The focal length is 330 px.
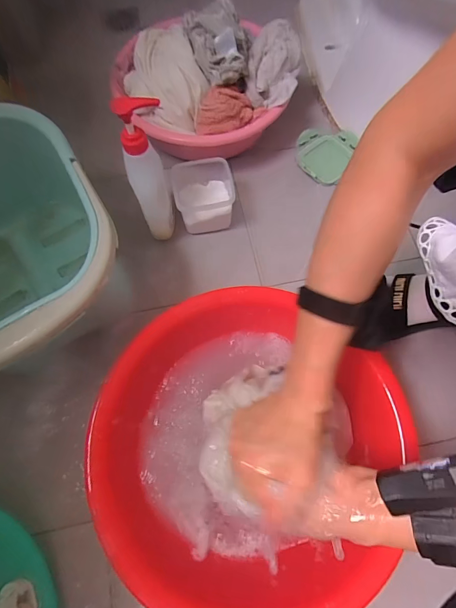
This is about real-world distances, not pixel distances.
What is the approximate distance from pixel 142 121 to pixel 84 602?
72.9 centimetres

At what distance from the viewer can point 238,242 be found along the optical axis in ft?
2.069

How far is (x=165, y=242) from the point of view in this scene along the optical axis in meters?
0.618

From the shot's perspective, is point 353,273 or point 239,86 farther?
point 239,86

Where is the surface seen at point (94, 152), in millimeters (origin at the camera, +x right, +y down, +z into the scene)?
(-279, -315, 690)

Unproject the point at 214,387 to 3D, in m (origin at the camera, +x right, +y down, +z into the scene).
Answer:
(-0.019, 0.122, 0.485)

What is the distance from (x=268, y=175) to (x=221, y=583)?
65.7cm

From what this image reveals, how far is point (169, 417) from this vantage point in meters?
0.469

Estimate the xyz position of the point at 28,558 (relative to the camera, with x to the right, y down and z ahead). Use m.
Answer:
(-0.259, 0.330, 0.428)

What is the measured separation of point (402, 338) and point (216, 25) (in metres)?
0.593

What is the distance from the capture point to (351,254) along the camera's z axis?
0.918ft

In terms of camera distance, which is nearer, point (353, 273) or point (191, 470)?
point (353, 273)

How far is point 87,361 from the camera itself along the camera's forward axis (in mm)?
532

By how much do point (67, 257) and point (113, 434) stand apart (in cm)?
33.6

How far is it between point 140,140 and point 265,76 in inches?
12.01

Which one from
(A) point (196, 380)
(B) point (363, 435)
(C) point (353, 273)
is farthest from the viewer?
(A) point (196, 380)

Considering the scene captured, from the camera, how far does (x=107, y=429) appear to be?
40.2 cm

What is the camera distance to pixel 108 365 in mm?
535

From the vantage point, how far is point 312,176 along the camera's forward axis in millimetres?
669

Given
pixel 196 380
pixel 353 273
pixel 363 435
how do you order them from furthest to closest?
1. pixel 196 380
2. pixel 363 435
3. pixel 353 273

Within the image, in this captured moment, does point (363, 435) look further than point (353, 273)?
Yes

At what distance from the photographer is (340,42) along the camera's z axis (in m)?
0.754

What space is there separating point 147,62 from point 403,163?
52.7 cm
